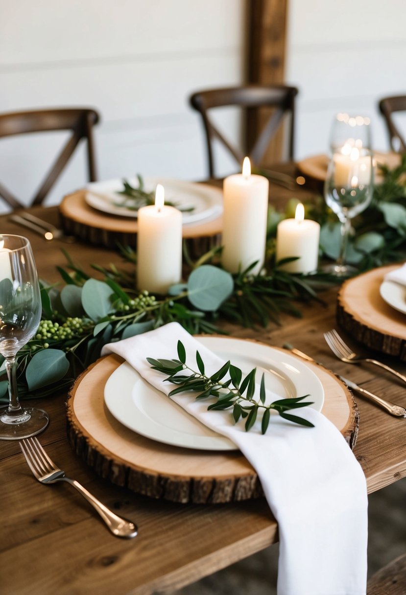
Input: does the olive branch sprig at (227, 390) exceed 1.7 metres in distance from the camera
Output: no
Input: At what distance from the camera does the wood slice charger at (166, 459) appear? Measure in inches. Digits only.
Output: 41.9
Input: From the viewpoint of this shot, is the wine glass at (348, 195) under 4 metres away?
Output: yes
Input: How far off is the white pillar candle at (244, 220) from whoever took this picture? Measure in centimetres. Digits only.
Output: 154.5
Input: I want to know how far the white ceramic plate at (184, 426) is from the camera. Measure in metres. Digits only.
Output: 1.110
